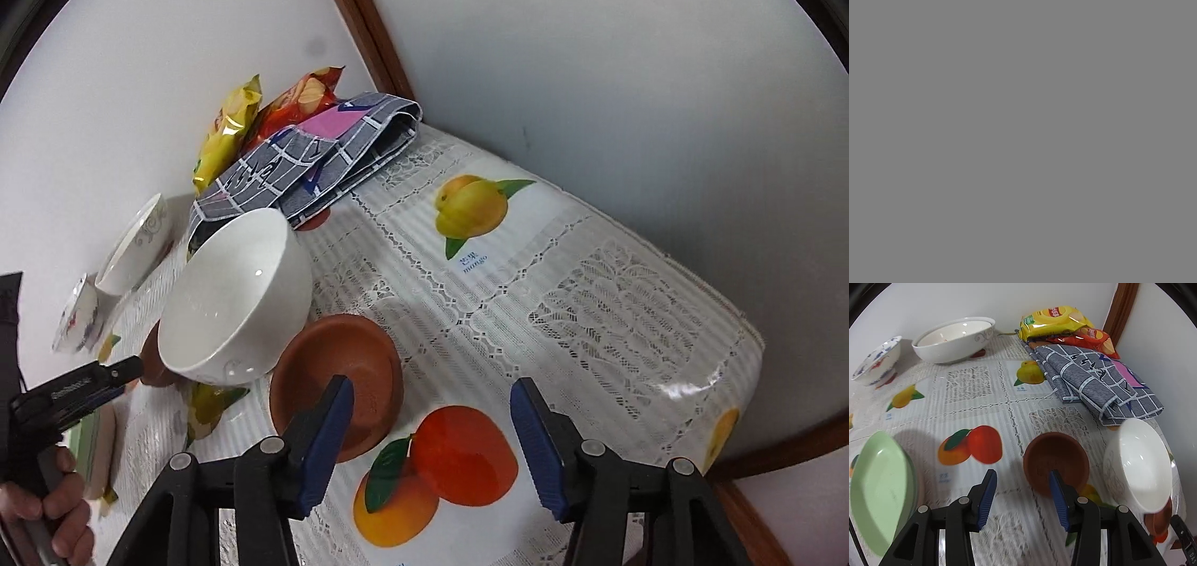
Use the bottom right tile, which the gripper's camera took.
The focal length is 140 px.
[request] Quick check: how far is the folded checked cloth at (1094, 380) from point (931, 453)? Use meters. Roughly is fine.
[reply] 0.24 meters.
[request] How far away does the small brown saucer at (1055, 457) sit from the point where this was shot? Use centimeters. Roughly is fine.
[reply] 15 centimeters.
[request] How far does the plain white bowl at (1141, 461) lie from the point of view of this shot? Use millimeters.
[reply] 154 millimeters.
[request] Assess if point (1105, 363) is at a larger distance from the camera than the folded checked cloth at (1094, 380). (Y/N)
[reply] Y.
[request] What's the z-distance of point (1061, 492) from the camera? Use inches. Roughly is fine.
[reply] 3 inches.
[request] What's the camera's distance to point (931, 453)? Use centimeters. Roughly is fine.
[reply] 15 centimeters.
